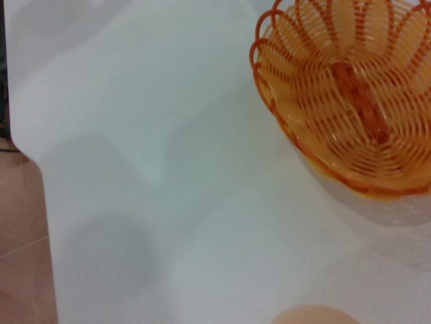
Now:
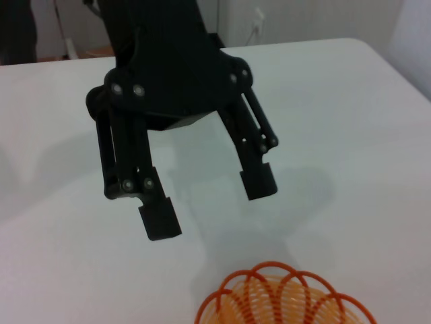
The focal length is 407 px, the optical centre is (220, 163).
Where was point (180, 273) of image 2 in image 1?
[238, 39]
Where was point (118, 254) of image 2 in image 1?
[181, 39]
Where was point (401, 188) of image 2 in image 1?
out of view
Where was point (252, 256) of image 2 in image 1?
hidden
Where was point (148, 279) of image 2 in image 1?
[211, 50]
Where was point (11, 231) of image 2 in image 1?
[86, 44]
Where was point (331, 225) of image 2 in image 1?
out of view
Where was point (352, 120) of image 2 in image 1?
out of view
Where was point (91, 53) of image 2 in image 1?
out of view
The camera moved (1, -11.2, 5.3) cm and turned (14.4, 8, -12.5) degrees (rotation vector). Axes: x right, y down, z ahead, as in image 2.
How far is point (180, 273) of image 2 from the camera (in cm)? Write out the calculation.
Same point in image 1: (238, 39)
Lens distortion: small
With the camera's turn undone = (238, 39) rotated by (-14.4, -8, 12.5) degrees = (196, 145)
Shift in y = 145 − 273 = -128 px
Pixels from centre = 145 − 163 = -18 px
Depth = (focal length × move down − pixels from centre × move ahead) ÷ shift = (407 × (-11.2) − (-18) × 5.3) ÷ (-128) = (-4558.4 − (-95.4)) ÷ (-128) = -4463 ÷ (-128) = 34.9 cm
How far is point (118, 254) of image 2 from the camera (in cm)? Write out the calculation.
Same point in image 1: (181, 39)
Lens distortion: small
With the camera's turn undone = (181, 39) rotated by (-14.4, -8, 12.5) degrees = (142, 132)
Shift in y = 132 − 254 = -122 px
Pixels from centre = 132 − 163 = -31 px
Depth = (focal length × move down − pixels from centre × move ahead) ÷ shift = (407 × (-11.2) − (-31) × 5.3) ÷ (-122) = (-4558.4 − (-164.3)) ÷ (-122) = -4394.1 ÷ (-122) = 36.0 cm
